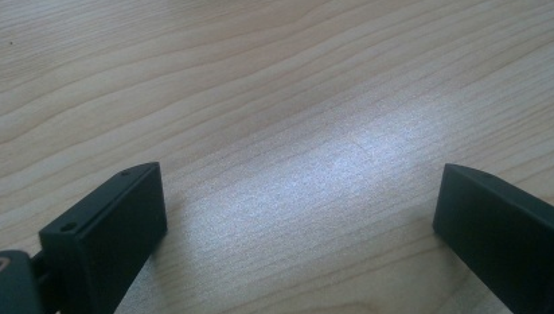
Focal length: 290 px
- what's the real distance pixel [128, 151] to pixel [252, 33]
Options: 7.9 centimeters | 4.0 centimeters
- 7.9 centimeters
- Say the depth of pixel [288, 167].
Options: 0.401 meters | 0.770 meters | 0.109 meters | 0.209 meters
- 0.109 meters
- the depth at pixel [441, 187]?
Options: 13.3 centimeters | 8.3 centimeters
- 8.3 centimeters
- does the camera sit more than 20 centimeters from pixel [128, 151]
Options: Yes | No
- No
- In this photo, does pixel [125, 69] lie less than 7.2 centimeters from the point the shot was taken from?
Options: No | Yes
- No
